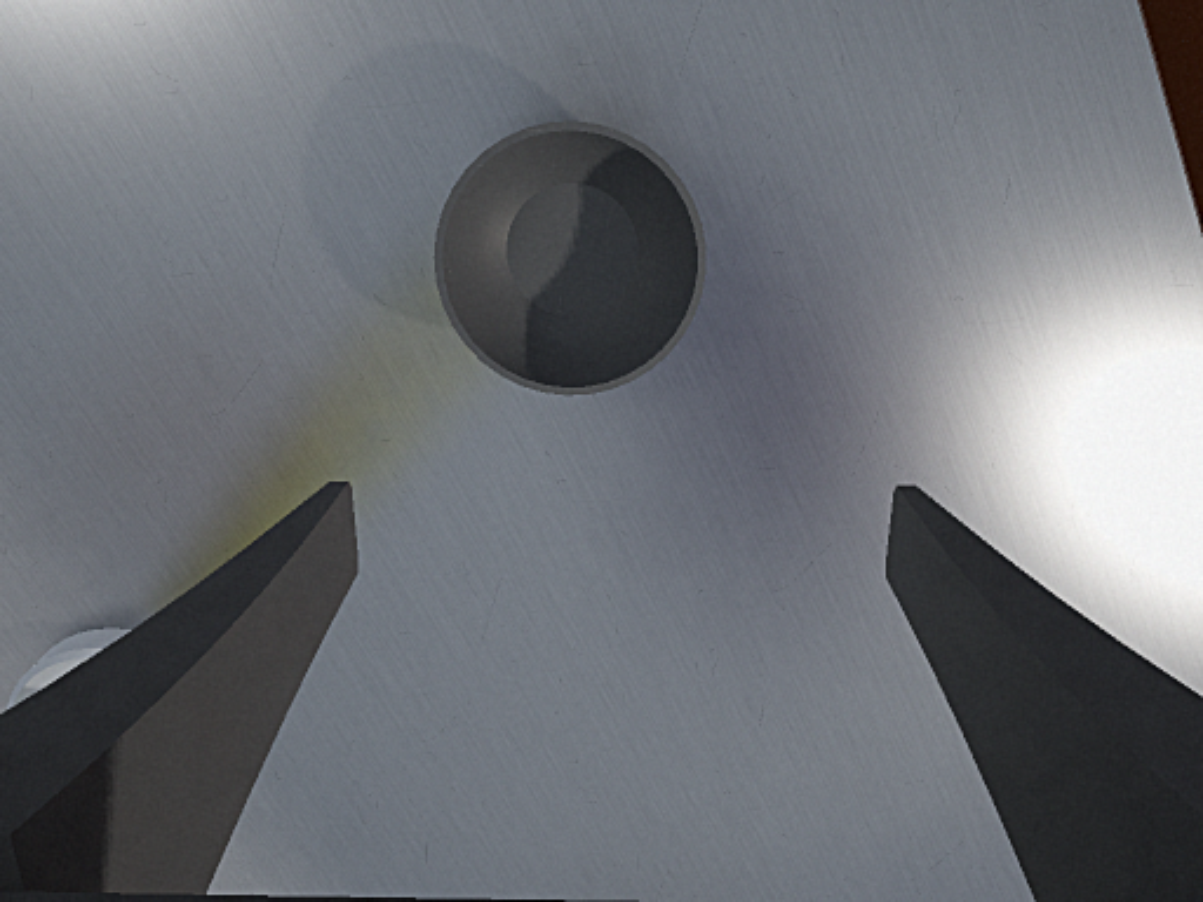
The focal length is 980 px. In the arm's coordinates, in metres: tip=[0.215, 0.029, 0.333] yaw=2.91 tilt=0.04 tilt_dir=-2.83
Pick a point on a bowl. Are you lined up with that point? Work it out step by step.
Bowl: pixel (569, 257)
Spot straight below the gripper: (602, 275)
Gap right in the image ≈ -0.013 m
Gap up in the image ≈ 0.007 m
Image right, in the arm's axes = (cos(yaw), sin(yaw)) = (cos(2.91), sin(2.91)) = (-0.973, 0.230)
Image up, in the arm's axes = (-sin(yaw), cos(yaw)) = (-0.230, -0.973)
Move = gap right × image right + gap up × image up = -0.013 × (-0.973, 0.230) + 0.007 × (-0.230, -0.973) = (0.011, -0.010) m
Goal = tip + move = (0.215, 0.029) + (0.011, -0.010) = (0.226, 0.019) m
Distance to move = √(0.011² + (-0.010)²) = 0.015 m
Lined up (within 0.02 m)? 0.015 < 0.02, so yes
